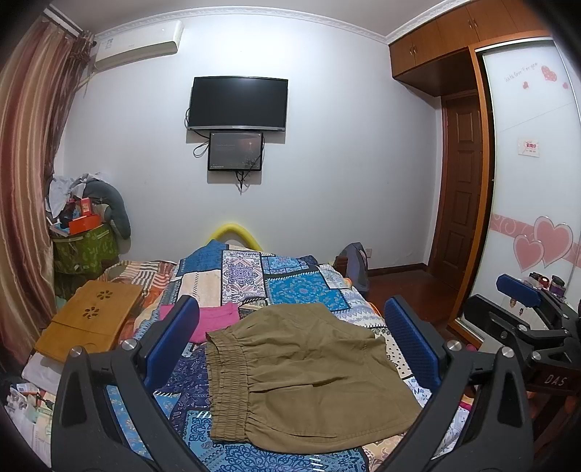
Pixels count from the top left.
Do you have the pink garment in sight? Answer: Yes
Does this frame include the bed? Answer: Yes
Say which is nearer to the lens: the point at column 226, row 332 or the point at column 116, row 184. Answer: The point at column 226, row 332
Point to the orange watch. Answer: I can't see the orange watch here.
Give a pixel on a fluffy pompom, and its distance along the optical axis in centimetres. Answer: There isn't a fluffy pompom in this view.
